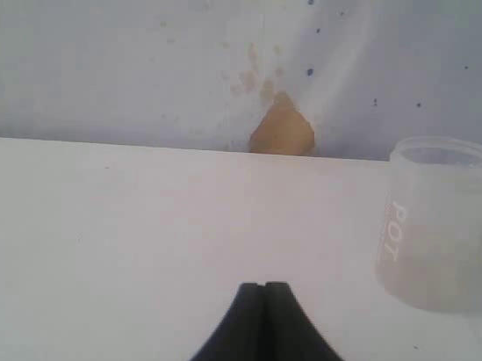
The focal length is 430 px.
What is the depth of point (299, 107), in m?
0.67
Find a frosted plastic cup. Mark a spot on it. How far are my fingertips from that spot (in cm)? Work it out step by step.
Where the fingertips would meet: at (262, 306), depth ≈ 12.0 cm
Frosted plastic cup: at (448, 182), depth ≈ 34.4 cm
Forward = object depth - fingertip depth = 34.4 - 12.0 = 22.4 cm
Right of the fingertips ≈ 14.9 cm
Down from the fingertips ≈ -3.9 cm
Straight-line distance = √(forward² + right² + down²) = √(22.4² + 14.9² + (-3.9)²) = 27.2 cm
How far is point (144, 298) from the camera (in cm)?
38.0
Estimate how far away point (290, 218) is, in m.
0.51
